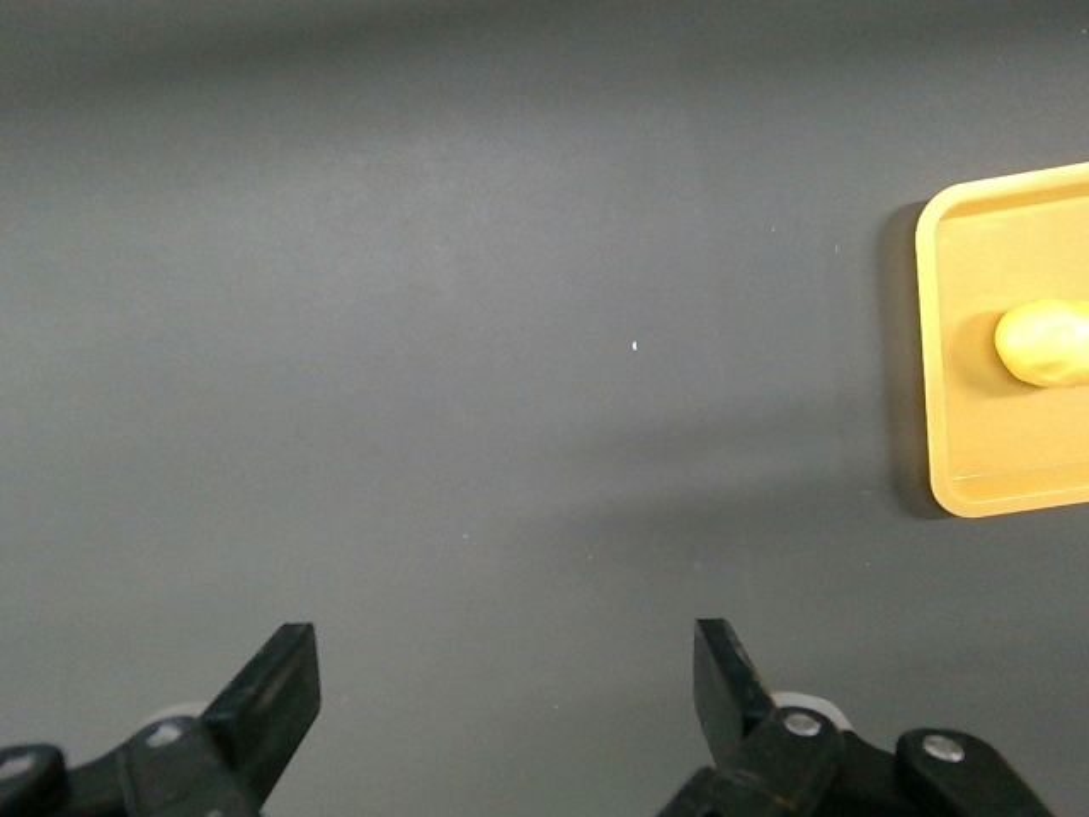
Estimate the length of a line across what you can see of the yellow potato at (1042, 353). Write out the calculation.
Physical size: about 6.5 cm
Endpoints: (1042, 300), (1042, 385)
Size in the image = 385 - 300 = 85 px
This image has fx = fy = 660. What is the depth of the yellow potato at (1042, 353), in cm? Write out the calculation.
Depth = focal length * physical size / size in the image = 660 * 6.5 / 85 = 50.5 cm
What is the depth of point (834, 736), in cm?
10.3
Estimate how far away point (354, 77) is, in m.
0.512
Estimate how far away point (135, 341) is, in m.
0.553
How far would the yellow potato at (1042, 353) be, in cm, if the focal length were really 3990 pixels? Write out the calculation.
Depth = focal length * physical size / size in the image = 3990 * 6.5 / 85 = 305.1 cm
